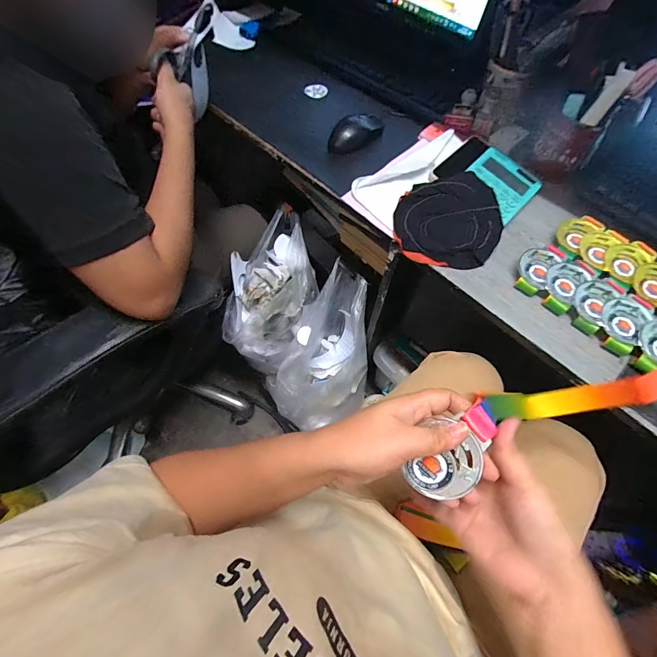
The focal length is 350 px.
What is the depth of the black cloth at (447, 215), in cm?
50.8
